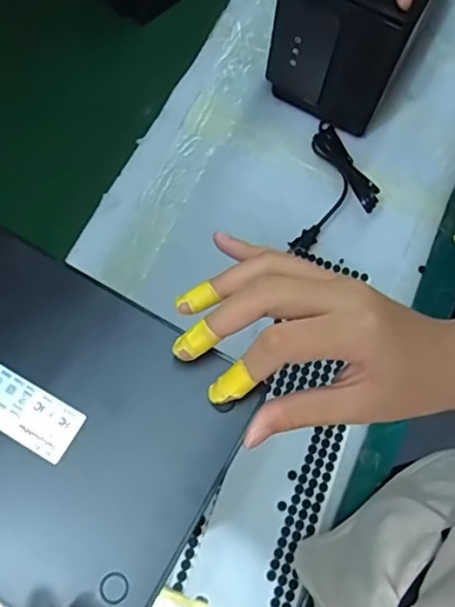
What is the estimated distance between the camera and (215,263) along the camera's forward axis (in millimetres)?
664

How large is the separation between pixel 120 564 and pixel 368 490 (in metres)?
0.413

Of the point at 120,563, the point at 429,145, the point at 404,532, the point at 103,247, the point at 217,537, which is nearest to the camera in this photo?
the point at 120,563

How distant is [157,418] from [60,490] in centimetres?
5.4

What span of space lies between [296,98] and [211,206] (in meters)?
0.179

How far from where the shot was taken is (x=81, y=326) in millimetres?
279

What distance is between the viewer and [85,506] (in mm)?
257

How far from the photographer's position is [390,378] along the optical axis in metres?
0.266

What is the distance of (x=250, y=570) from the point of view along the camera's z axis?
56.9 centimetres

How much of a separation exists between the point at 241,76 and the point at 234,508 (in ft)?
1.757

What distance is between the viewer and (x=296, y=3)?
0.587 m

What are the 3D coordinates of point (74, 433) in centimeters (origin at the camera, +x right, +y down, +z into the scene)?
(-7.1, 6.1, 26.5)

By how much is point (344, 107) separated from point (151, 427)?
549 mm

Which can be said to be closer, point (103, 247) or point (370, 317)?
point (370, 317)

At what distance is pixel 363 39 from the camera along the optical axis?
59.1 cm

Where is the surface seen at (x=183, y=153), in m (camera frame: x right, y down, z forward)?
(-0.055, -0.187, 0.700)

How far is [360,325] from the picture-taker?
25.0 cm

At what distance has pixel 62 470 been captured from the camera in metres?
0.261

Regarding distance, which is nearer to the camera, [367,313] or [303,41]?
[367,313]

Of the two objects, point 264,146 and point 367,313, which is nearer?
point 367,313

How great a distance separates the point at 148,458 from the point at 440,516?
0.260 meters

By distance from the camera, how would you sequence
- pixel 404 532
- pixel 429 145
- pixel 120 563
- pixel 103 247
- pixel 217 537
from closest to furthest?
1. pixel 120 563
2. pixel 404 532
3. pixel 217 537
4. pixel 103 247
5. pixel 429 145

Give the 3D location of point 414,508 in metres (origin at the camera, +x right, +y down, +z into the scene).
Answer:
(0.143, 0.157, 0.436)
